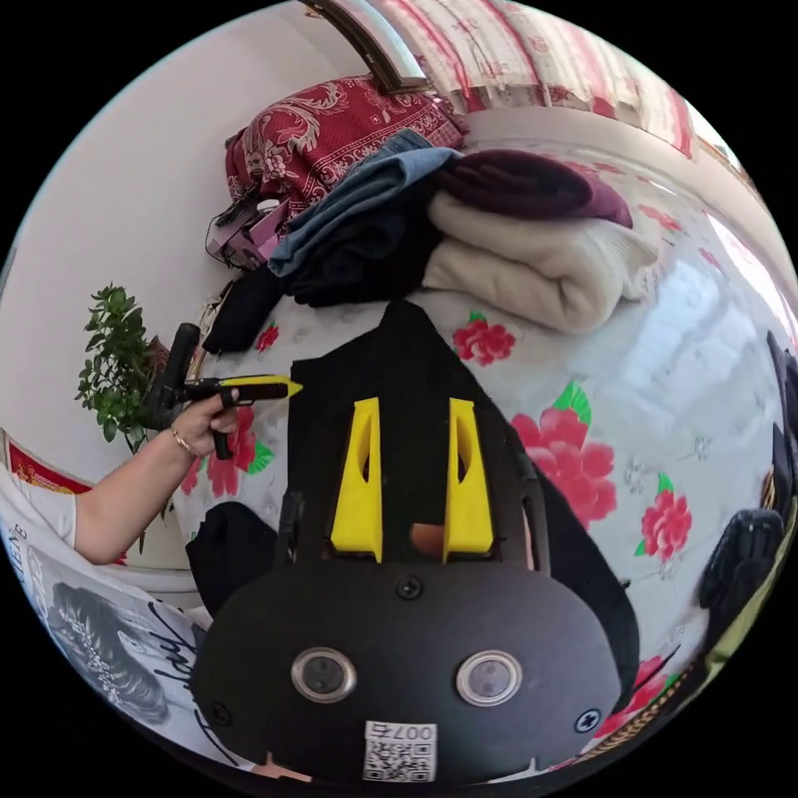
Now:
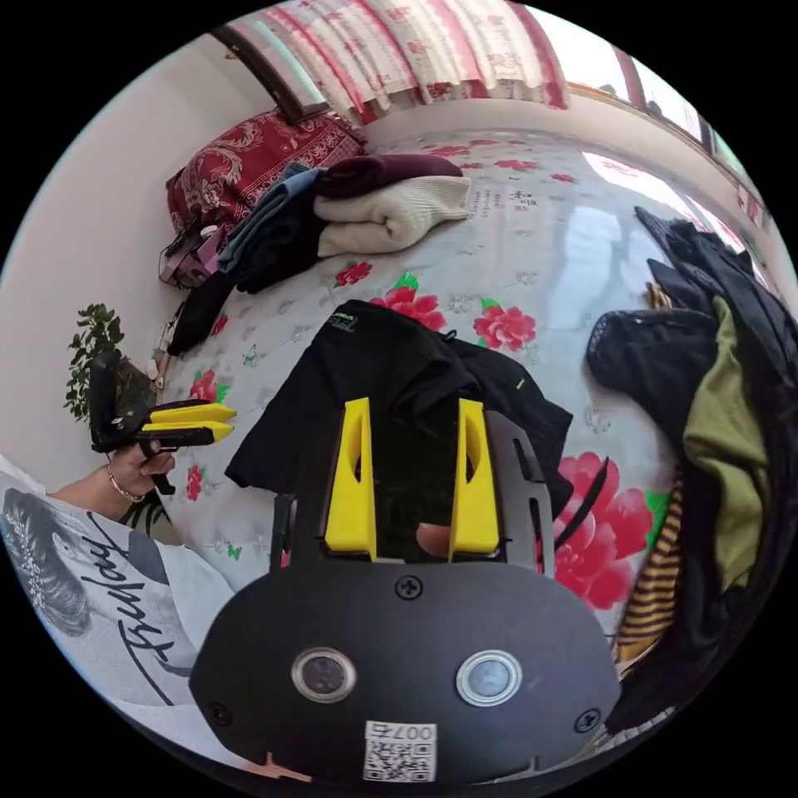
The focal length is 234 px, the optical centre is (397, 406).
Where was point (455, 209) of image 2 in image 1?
[635, 284]
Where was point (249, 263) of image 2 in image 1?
[317, 272]
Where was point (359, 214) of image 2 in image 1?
[515, 249]
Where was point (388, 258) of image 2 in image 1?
[543, 337]
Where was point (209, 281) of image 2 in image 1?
[261, 272]
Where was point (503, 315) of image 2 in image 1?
[671, 510]
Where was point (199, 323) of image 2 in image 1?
[237, 332]
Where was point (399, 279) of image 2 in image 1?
[562, 391]
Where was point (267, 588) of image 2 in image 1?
on the gripper
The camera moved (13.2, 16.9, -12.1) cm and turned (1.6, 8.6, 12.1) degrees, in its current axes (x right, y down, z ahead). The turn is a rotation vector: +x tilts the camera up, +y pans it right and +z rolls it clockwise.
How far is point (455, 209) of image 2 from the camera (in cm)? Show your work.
In image 1: (635, 284)
Lens distortion: too large to triangulate
Depth ≈ 35.9 cm
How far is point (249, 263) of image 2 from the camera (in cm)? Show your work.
In image 1: (317, 272)
Lens distortion: too large to triangulate
Depth ≈ 43.1 cm
